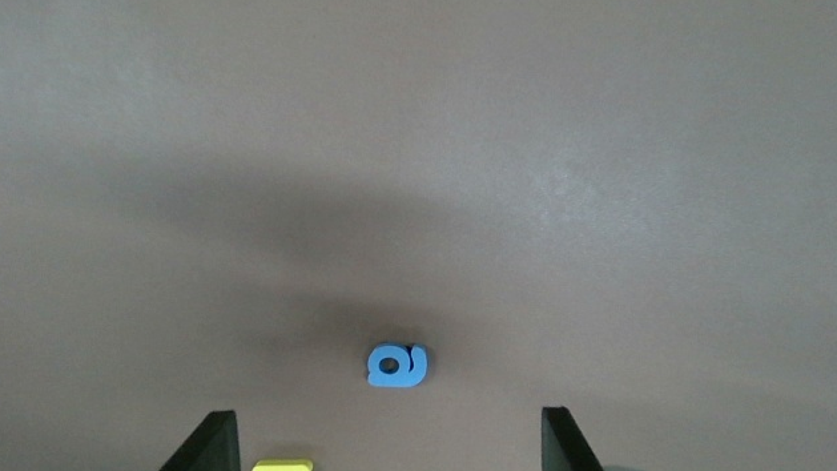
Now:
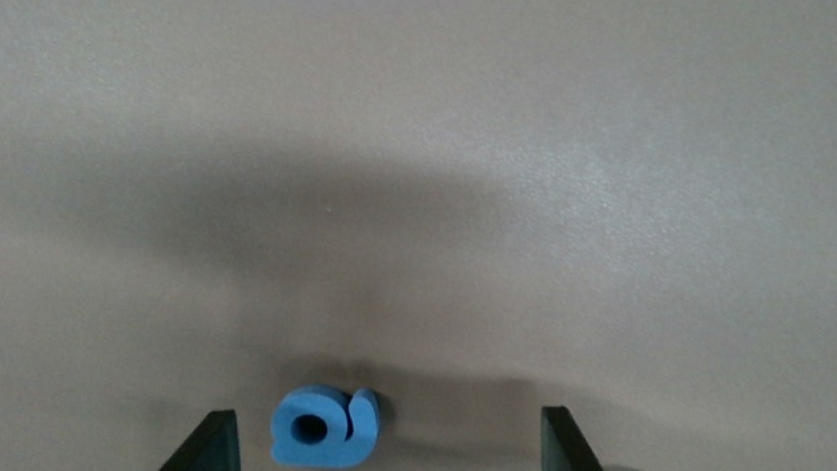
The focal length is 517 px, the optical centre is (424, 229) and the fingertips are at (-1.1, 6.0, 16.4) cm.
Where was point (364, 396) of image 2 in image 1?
[419, 347]
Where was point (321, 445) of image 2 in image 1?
[395, 374]
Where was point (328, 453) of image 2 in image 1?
[399, 378]
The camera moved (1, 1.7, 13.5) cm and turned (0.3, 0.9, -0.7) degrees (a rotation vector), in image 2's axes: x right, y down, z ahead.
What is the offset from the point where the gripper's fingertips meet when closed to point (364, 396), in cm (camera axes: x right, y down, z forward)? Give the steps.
Same point in image 1: (419, 347)
Lens distortion: small
Without the rotation = (419, 347) rotated by (-0.3, -0.9, 0.7) degrees = (409, 350)
Shift in y = 350 − 396 = -46 px
Pixels from centre = 350 − 229 = 121 px
Depth = (focal length × move down − pixels from centre × move ahead) / shift = (517 × 1.7 − 121 × 13.5) / (-46) = (878.9 − 1633.5) / (-46) = -754.6 / (-46) = 16.4 cm
Right of the camera = (x − centre x) × depth / focal length = (364 − 424) × 16.4 / 517 = -1.9 cm
Down from the camera = (y − centre y) × depth / focal length = (396 − 229) × 16.4 / 517 = 5.3 cm
From the fingertips = (right, down, depth) − fingertips = (-1.9, 5.3, 16.4) − (-1.1, 6.0, 16.4) = (-0.8, -0.7, 0.0) cm
Would the fingertips close on that exact spot? yes
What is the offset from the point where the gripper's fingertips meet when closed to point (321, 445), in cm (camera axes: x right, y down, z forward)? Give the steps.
Same point in image 1: (395, 374)
Lens distortion: small
Without the rotation = (395, 374) rotated by (-0.3, -0.9, 0.7) degrees = (385, 377)
Shift in y = 377 − 445 = -68 px
Pixels from centre = 377 − 229 = 148 px
Depth = (focal length × move down − pixels from centre × move ahead) / shift = (517 × 1.7 − 148 × 13.5) / (-68) = (878.9 − 1998) / (-68) = -1119.1 / (-68) = 16.5 cm
Right of the camera = (x − centre x) × depth / focal length = (321 − 424) × 16.5 / 517 = -3.3 cm
Down from the camera = (y − centre y) × depth / focal length = (445 − 229) × 16.5 / 517 = 6.9 cm
From the fingertips = (right, down, depth) − fingertips = (-3.3, 6.9, 16.5) − (-1.1, 6.0, 16.4) = (-2.2, 0.9, 0.1) cm
Would the fingertips close on that exact spot? maybe
